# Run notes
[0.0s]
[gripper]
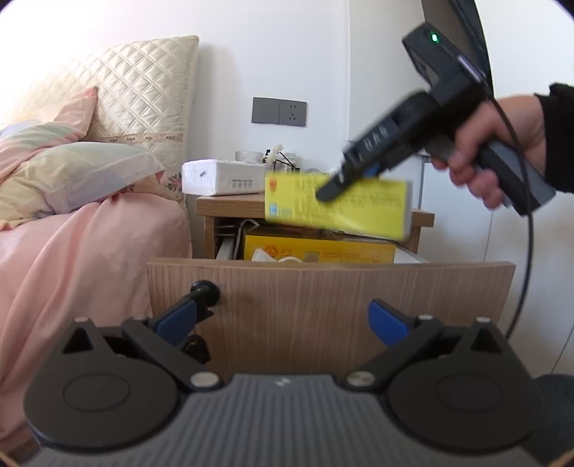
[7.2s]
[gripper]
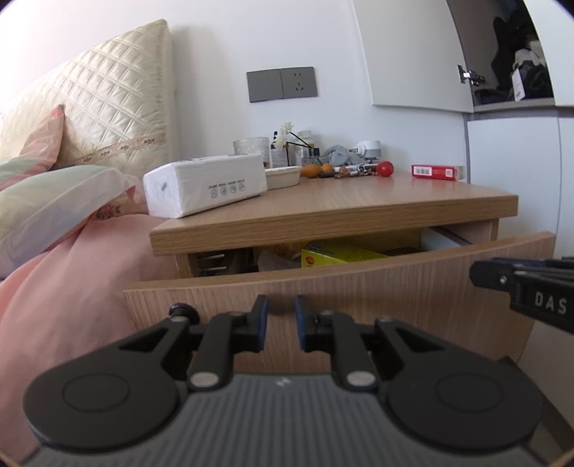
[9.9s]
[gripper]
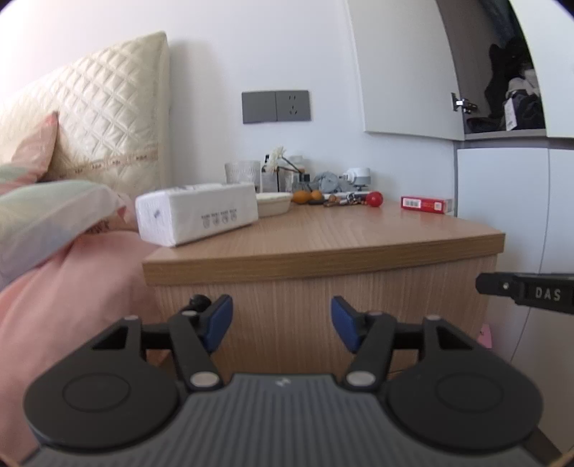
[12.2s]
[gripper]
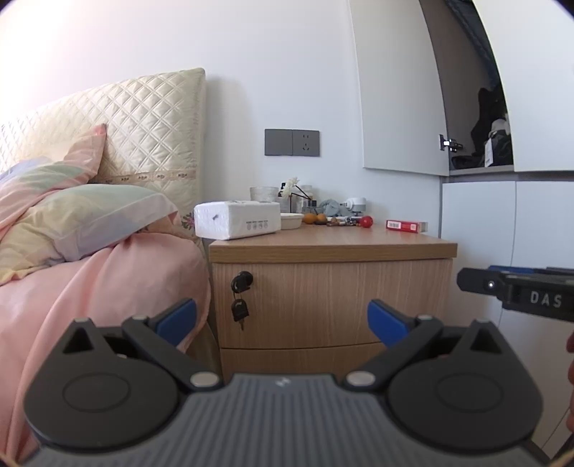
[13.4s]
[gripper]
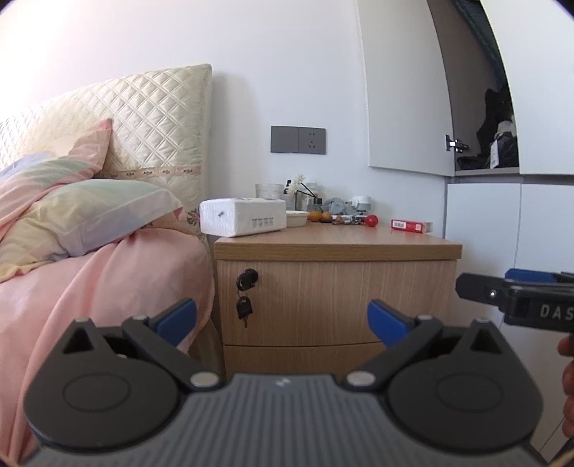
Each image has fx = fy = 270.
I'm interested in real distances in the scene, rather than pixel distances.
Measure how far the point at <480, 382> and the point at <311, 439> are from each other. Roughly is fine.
46 mm
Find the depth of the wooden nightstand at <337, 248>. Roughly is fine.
367 mm
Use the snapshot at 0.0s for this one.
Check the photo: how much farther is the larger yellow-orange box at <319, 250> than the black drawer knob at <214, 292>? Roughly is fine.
236 mm
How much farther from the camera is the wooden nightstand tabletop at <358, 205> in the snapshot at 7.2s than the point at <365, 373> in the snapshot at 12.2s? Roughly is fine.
162 mm
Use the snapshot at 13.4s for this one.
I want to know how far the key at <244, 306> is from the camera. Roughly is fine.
355 mm
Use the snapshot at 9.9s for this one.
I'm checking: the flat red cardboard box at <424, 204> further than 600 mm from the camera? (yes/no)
no
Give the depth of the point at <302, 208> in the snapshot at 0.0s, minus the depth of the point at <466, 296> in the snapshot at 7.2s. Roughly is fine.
118 mm
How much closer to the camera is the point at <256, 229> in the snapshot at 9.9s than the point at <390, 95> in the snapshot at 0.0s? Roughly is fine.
454 mm
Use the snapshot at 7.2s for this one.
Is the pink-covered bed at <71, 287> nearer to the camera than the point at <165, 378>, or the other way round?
the point at <165, 378>
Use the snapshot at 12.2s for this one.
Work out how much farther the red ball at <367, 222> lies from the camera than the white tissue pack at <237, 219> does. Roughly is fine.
200 mm
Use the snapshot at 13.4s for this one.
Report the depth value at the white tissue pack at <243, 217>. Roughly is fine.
408 mm
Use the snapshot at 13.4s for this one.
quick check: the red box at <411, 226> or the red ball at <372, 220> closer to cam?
the red box
